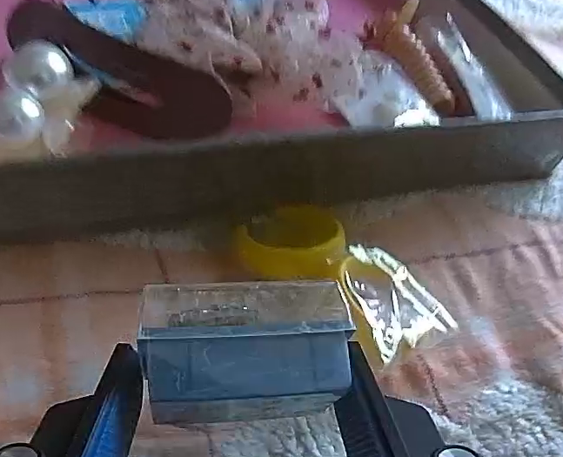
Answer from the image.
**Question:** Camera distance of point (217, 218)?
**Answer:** Close to 17.7 cm.

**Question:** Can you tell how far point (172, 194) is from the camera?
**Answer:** The camera is 15.9 cm from point (172, 194).

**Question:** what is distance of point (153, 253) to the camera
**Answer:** 16.6 cm.

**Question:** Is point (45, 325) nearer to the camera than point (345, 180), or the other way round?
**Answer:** Point (45, 325).

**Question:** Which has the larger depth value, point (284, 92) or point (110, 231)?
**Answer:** Looks like point (284, 92).

